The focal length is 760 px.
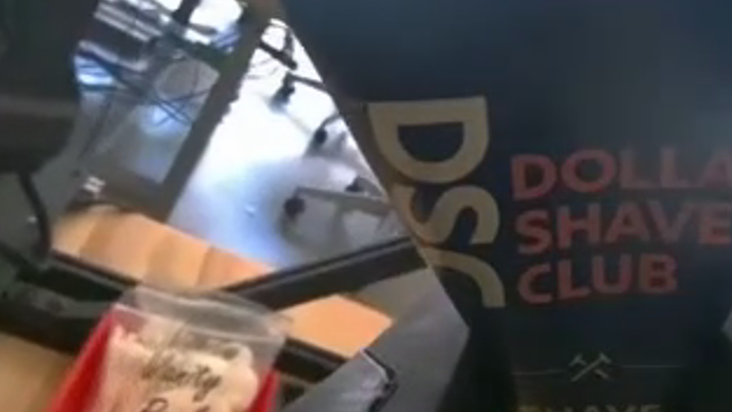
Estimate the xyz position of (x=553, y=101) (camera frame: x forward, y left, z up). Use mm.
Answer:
(62, -16, 9)

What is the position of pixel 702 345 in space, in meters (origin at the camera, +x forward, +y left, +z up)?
(0.075, -0.035, -0.015)

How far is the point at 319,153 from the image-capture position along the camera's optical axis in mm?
3280

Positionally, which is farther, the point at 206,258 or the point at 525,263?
the point at 206,258

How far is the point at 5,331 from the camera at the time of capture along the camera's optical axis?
54.0 centimetres

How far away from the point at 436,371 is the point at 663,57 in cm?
3.5

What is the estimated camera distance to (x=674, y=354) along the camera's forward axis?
0.078 m

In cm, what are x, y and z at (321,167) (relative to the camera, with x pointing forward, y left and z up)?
(316.3, 16.6, 16.0)

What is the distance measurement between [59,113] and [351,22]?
0.463 m

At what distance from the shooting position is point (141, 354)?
0.474 m

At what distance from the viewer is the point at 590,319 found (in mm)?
76

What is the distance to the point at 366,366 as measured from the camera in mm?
72

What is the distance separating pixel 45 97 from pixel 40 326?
0.156 metres

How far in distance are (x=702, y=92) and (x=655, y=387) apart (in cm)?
3.8

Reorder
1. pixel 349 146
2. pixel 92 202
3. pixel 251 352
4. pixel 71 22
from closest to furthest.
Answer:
pixel 71 22, pixel 251 352, pixel 92 202, pixel 349 146

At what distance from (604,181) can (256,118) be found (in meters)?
3.260

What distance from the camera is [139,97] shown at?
259.2 cm

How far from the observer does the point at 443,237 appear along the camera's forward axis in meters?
0.074

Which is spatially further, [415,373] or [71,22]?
[71,22]

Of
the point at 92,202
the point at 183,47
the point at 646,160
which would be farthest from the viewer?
the point at 183,47

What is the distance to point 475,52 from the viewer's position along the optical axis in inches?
2.39

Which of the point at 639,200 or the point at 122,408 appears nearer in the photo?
the point at 639,200

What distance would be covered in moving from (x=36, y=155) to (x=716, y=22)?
0.495 metres
